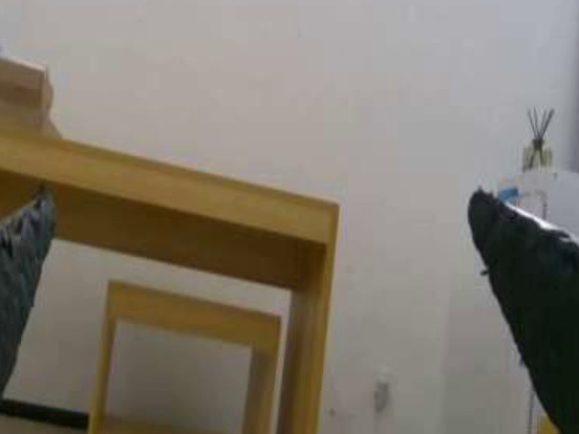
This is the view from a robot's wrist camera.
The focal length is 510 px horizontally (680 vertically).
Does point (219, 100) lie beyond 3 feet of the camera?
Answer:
Yes
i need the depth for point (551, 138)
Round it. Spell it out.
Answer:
Eight feet
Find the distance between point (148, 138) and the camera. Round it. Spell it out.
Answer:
Seven feet
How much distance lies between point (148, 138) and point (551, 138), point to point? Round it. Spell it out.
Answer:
Six feet
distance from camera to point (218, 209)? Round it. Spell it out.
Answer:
Five feet
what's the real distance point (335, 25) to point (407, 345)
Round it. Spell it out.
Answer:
Four feet
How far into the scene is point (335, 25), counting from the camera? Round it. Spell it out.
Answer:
Eight feet
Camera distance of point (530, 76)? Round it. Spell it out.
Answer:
Eight feet
